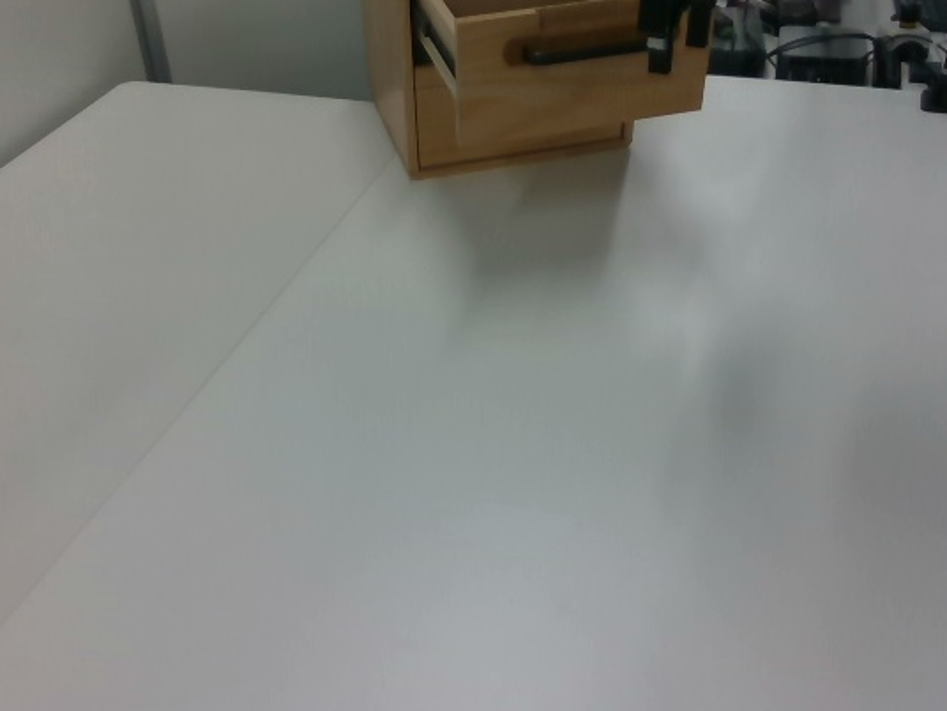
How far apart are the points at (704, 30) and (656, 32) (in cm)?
11.5
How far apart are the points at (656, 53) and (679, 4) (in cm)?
4.9
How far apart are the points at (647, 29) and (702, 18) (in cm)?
11.4
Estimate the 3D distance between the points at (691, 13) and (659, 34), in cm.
11.3
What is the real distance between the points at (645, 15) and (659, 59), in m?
0.049
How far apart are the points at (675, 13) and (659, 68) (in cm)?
5.2
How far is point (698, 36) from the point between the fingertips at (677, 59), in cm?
4.3
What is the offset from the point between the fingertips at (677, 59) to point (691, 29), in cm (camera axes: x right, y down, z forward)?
1.9, -3.6, 1.9
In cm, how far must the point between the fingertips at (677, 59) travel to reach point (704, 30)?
4.6
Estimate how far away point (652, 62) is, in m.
1.043
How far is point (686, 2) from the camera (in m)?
1.014
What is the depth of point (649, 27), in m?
1.009
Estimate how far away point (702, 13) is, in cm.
108.9
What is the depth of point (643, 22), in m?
1.009
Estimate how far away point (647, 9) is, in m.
1.006
